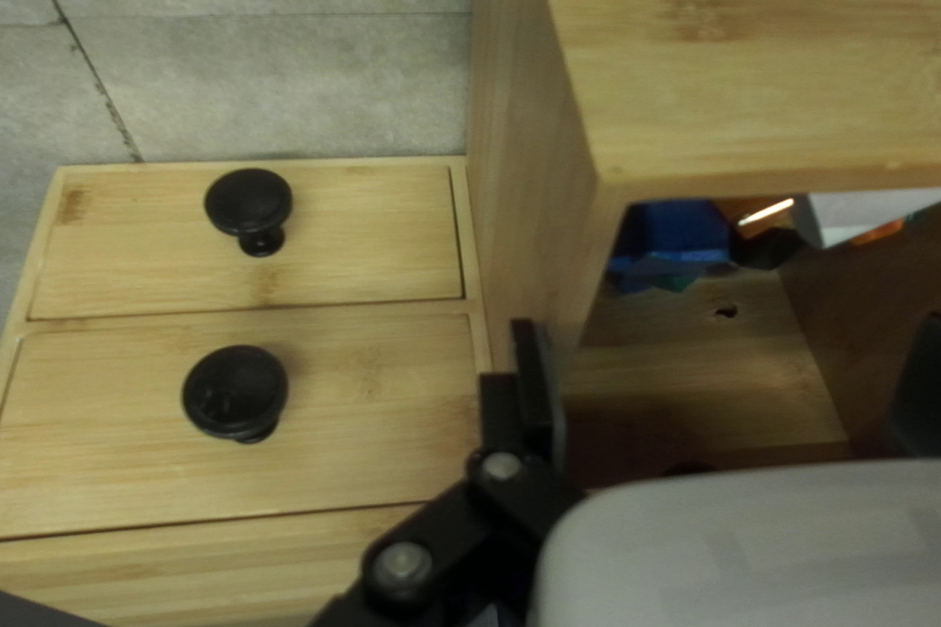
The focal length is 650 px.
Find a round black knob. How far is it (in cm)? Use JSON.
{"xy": [236, 381], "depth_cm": 19.9}
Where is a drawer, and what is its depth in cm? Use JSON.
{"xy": [140, 259], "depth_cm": 24.6}
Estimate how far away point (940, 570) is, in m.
0.069
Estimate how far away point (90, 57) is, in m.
0.229
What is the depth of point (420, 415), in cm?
22.1
